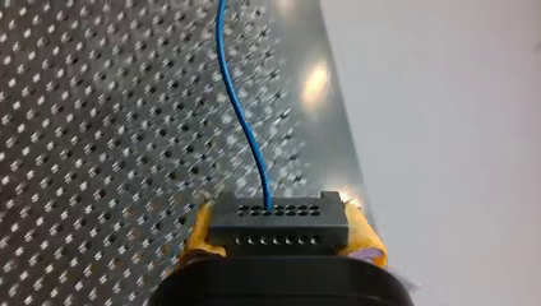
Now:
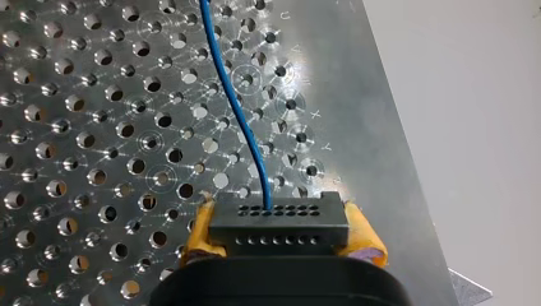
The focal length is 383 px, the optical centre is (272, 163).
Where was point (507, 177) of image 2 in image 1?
[434, 209]
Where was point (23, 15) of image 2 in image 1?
[137, 102]
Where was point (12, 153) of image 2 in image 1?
[129, 182]
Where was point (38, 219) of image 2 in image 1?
[142, 221]
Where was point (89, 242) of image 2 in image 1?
[170, 236]
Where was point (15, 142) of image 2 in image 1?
[131, 176]
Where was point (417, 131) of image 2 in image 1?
[374, 177]
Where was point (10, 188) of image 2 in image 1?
[127, 202]
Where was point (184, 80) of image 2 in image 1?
[228, 142]
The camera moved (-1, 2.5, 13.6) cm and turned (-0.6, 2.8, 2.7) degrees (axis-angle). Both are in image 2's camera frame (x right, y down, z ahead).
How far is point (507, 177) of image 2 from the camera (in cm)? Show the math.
Match in image 1: (434, 209)
Lens distortion: small
Without the rotation = (434, 209) rotated by (0.6, -2.8, -2.7) degrees = (414, 197)
Disparity in x = 414 - 507 = -93 px
Pixels from centre = 414 - 272 = 142 px
Depth = (focal length * move right - pixels from centre * move ahead) / disparity = (383 * (-1) - 142 * 13.6) / (-93) = (-383 - 1931.2) / (-93) = -2314.2 / (-93) = 24.9 cm
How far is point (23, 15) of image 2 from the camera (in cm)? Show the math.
Match in image 1: (137, 102)
Lens distortion: small
Without the rotation = (137, 102) rotated by (0.6, -2.8, -2.7) degrees = (112, 104)
Disparity in x = 112 - 23 = 89 px
Pixels from centre = 112 - 272 = -160 px
Depth = (focal length * move right - pixels from centre * move ahead) / disparity = (383 * (-1) - (-160) * 13.6) / 89 = (-383 - (-2176)) / 89 = 1793 / 89 = 20.1 cm
